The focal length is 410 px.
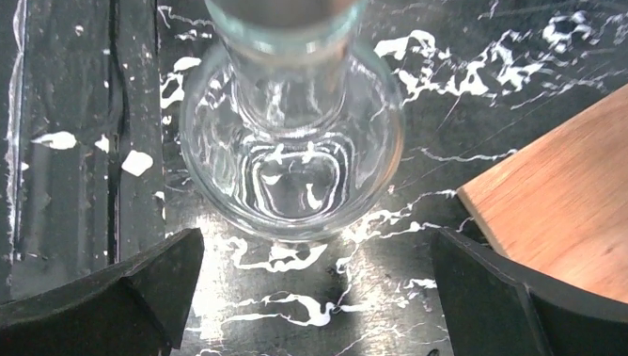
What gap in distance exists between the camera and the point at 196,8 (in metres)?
0.32

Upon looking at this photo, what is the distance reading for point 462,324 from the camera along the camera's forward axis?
0.12 m

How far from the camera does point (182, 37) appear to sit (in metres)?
0.32

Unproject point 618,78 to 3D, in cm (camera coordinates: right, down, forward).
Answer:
(24.6, -8.0, 32.3)

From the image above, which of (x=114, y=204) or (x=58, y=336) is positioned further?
(x=114, y=204)

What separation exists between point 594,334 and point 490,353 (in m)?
0.04

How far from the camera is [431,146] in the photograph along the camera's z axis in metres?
0.31

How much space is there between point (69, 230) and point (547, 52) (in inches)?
15.32

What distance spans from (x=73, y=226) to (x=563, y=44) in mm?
402

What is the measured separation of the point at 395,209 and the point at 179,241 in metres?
0.20

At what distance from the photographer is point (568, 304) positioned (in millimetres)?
74

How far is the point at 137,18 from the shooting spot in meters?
0.33

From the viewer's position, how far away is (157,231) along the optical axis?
0.29 meters

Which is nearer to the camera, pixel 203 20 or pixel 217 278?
pixel 217 278

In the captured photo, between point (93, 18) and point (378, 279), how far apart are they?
296mm

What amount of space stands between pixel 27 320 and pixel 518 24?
1.220 feet

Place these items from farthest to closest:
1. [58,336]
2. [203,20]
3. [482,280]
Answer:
[203,20] → [482,280] → [58,336]

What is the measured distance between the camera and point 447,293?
0.13m

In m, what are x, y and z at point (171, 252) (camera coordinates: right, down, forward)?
(-0.042, 0.022, 0.120)

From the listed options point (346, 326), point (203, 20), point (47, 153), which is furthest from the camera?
point (203, 20)

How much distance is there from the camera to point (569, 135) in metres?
0.30

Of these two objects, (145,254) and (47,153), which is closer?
(145,254)

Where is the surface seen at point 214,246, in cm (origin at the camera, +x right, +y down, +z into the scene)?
(-6.9, 4.8, 28.5)
